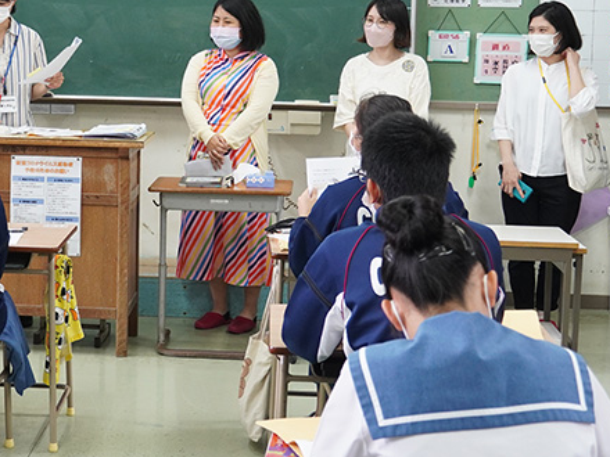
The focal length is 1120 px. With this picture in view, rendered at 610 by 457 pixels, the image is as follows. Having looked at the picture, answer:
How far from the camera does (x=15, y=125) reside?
522cm

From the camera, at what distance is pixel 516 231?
14.9 feet

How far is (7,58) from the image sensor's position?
5172 mm

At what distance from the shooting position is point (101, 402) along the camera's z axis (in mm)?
4337

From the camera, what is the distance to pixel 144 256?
605 cm

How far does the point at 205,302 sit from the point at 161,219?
2.76 feet

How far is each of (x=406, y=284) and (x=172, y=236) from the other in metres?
4.47

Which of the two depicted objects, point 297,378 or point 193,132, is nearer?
point 297,378

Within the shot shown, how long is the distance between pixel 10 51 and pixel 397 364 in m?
4.08

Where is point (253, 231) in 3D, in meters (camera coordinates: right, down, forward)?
(-0.25, 0.02, 5.38)

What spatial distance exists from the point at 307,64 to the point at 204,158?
38.1 inches

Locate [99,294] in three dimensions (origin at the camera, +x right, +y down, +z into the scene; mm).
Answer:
(-911, 293, 4933)

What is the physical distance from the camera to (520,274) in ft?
17.9

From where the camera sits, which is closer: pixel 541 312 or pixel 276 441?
pixel 276 441

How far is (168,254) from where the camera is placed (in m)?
6.10

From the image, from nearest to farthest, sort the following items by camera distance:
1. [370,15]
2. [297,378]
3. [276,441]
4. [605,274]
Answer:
[276,441] < [297,378] < [370,15] < [605,274]

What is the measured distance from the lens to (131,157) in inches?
196

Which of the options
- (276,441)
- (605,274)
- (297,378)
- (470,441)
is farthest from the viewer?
(605,274)

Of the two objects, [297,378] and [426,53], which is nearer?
[297,378]

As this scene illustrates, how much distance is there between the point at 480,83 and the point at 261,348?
260 cm

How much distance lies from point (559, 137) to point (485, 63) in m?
0.71

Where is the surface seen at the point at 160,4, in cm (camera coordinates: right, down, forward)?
(-74, -114, 567)

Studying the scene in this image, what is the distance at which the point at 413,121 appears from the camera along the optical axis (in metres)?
2.53
